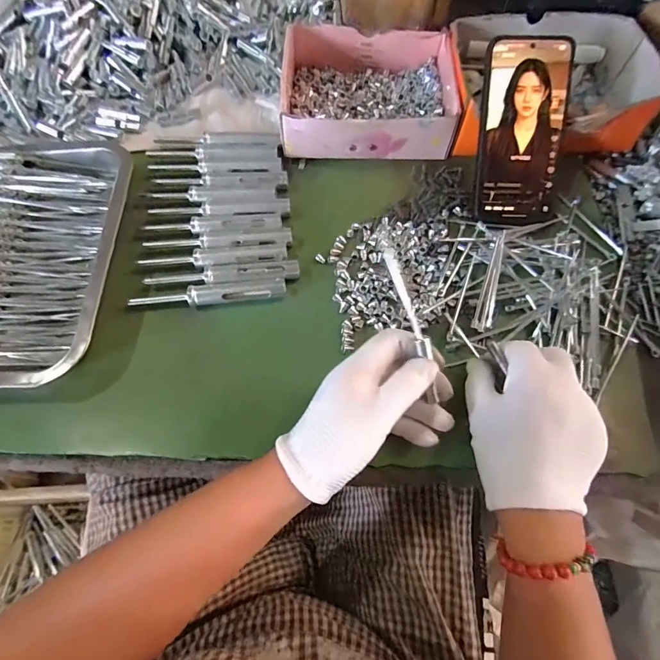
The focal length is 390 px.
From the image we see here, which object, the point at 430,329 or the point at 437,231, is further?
the point at 437,231

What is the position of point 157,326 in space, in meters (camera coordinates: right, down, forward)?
(-0.156, -0.003, 0.358)

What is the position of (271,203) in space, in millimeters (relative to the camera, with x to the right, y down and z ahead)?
(-58, -126, 392)

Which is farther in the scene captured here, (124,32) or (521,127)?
(124,32)

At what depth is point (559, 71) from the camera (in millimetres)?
353

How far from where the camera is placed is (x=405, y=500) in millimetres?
400

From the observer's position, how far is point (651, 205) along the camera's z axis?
1.260 feet

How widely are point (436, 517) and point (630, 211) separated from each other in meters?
0.356

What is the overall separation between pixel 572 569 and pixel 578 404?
0.329ft

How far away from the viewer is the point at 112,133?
0.451m

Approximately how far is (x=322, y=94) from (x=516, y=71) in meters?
0.199

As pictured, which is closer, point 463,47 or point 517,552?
point 517,552

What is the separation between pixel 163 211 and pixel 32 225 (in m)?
0.136

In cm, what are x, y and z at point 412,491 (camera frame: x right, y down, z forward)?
(8.5, 16.5, 40.4)

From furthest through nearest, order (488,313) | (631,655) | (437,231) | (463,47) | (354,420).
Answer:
(631,655)
(463,47)
(437,231)
(488,313)
(354,420)

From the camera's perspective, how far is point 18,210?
39.9cm

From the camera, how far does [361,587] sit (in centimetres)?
40.3

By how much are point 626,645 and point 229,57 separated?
926 mm

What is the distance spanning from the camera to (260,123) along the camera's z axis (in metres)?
0.454

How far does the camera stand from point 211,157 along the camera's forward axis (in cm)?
42.0

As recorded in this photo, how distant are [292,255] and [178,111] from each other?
23.8 cm

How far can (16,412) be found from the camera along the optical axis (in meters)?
0.341

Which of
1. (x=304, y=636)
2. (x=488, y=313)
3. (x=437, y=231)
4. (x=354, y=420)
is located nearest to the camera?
(x=354, y=420)
